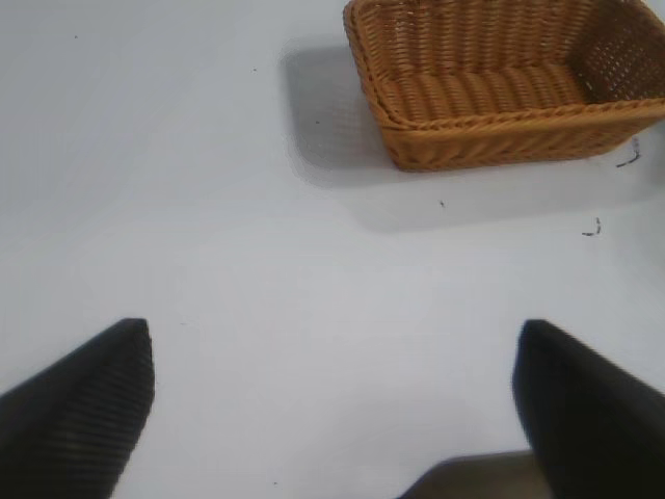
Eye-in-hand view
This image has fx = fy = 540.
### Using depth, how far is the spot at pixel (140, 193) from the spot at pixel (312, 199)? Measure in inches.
The 3D distance between the spot at pixel (140, 193) and the spot at pixel (312, 199) comes to 5.3 inches.

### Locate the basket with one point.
(499, 146)

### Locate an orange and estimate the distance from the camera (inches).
I don't see any orange in this image.

